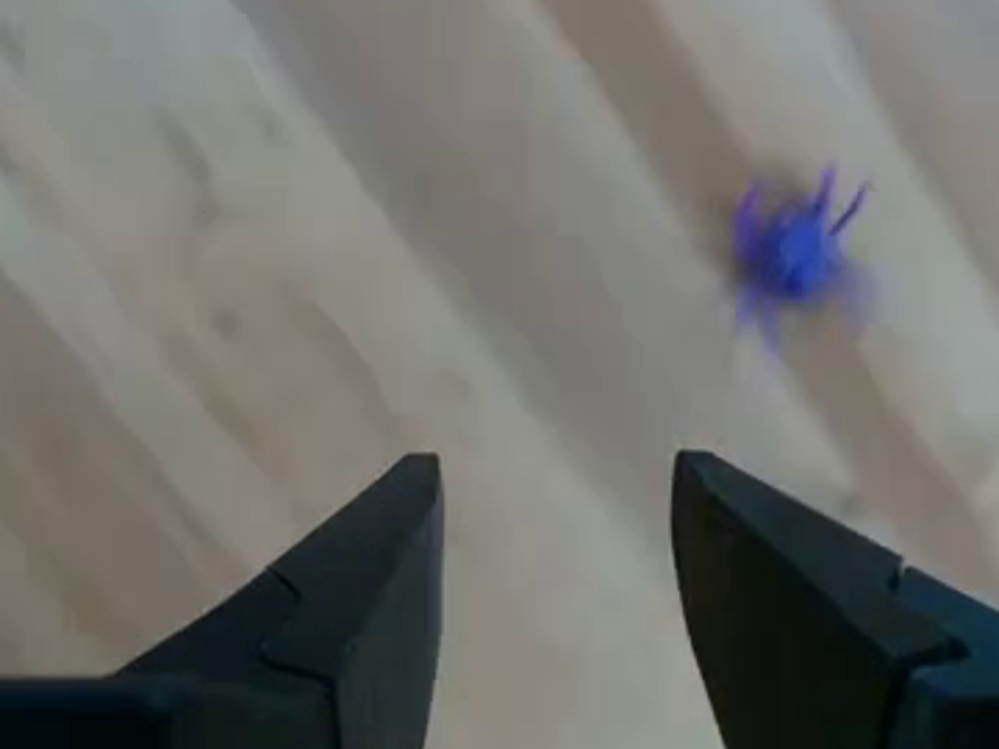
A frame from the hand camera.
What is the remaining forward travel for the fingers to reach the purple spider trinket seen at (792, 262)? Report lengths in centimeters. That'd be 7.1 centimeters.
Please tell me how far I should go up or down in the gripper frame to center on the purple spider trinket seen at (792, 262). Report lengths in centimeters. Offset is 0.8 centimeters up.
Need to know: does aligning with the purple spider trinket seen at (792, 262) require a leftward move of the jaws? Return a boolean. False
